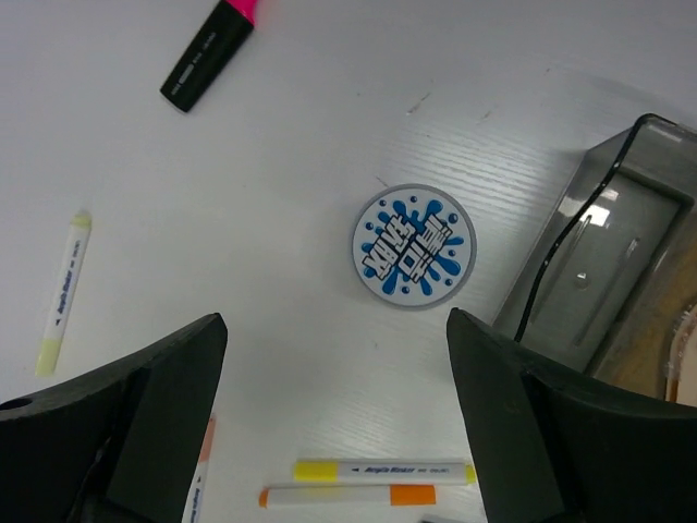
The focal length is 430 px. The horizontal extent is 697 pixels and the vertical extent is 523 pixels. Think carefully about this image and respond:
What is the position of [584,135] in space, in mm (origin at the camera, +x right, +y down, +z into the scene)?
(145, -80, 265)

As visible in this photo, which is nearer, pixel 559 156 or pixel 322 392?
pixel 559 156

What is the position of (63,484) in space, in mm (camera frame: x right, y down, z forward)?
(-45, 34, 66)

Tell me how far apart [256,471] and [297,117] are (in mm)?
248

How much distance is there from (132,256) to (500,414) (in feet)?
0.928

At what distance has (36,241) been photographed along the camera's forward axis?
0.312 metres

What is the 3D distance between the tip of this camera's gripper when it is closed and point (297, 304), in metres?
0.147

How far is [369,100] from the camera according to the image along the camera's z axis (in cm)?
27.8

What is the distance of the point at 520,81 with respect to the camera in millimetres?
267

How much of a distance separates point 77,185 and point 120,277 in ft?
0.237

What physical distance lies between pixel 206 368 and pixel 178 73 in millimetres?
230

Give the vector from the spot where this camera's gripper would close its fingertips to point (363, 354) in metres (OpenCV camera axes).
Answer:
(0.014, 0.041, 0.141)

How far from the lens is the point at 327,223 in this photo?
287mm

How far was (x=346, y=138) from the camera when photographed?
11.08 inches

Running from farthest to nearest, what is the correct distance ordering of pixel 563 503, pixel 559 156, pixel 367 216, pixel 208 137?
1. pixel 208 137
2. pixel 559 156
3. pixel 367 216
4. pixel 563 503

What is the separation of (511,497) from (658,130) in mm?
191

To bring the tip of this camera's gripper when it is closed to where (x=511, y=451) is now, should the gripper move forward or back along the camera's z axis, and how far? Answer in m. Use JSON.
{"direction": "back", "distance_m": 0.058}

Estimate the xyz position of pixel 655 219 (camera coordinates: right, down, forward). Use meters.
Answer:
(0.186, -0.028, 0.259)

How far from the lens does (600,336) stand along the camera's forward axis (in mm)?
266

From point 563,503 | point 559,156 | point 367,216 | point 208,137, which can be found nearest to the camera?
point 563,503

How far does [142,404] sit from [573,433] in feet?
0.268

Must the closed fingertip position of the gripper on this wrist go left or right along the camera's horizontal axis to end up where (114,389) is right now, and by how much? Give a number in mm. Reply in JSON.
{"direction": "left", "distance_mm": 40}

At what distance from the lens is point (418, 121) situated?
27.5 cm

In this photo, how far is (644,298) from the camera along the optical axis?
0.259 meters

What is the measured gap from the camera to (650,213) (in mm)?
259

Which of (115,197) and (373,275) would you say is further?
(115,197)

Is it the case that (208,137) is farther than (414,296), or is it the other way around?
(208,137)
